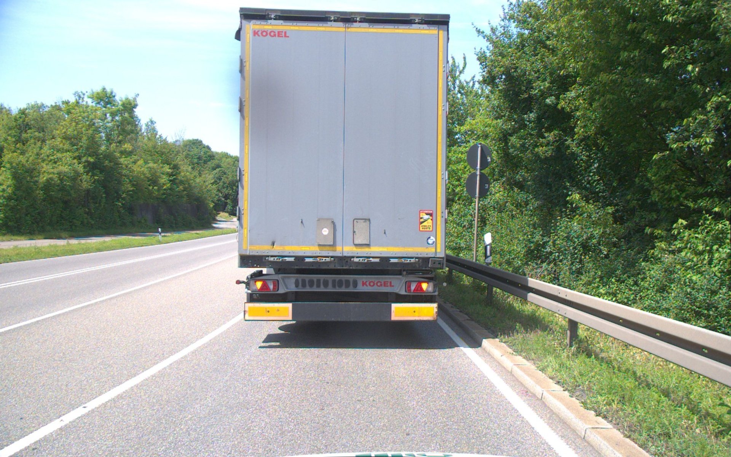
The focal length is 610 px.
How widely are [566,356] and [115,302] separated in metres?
8.57

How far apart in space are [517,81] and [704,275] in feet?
26.7

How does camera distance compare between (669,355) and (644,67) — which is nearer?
(669,355)

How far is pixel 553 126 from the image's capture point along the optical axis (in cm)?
1426

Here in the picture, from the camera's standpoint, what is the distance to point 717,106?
8.85 metres

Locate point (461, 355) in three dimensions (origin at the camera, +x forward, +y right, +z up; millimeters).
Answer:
(7357, 1072, -1496)

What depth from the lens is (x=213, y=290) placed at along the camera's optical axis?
45.3ft

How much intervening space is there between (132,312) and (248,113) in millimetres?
4723

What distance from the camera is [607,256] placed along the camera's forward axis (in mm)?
13660

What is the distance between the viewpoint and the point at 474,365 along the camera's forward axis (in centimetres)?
683

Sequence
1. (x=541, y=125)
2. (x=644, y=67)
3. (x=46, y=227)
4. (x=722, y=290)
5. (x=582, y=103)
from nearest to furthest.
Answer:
(x=722, y=290) → (x=644, y=67) → (x=582, y=103) → (x=541, y=125) → (x=46, y=227)

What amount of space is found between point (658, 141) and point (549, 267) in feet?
13.6

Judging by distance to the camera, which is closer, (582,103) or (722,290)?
(722,290)

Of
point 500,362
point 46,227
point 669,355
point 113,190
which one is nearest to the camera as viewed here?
point 669,355

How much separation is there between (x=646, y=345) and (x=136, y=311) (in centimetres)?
834

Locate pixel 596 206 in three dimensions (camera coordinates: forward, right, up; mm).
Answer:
(11950, 4361, 335)

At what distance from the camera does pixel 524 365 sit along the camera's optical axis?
20.8 ft

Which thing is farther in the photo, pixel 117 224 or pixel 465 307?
pixel 117 224

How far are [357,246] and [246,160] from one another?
1667mm

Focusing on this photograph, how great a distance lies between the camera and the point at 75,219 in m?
48.9

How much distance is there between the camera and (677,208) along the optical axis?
11.3m

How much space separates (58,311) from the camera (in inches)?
410

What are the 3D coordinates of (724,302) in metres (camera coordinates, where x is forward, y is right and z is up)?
(7.72, 4.44, -0.93)
